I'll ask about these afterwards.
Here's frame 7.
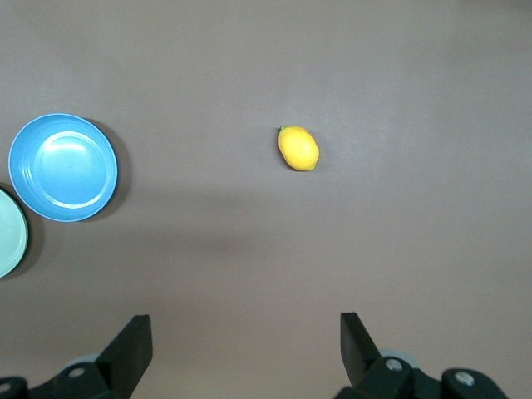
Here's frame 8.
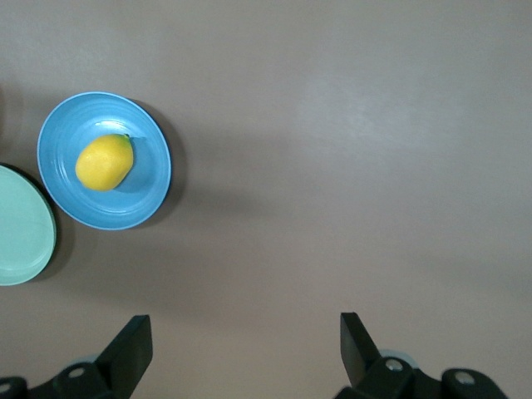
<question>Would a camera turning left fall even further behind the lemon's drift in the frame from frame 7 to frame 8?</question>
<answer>No</answer>
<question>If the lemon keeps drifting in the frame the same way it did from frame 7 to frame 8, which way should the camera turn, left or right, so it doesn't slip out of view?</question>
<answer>Left</answer>
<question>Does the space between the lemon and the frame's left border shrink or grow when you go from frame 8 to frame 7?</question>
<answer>Grow</answer>
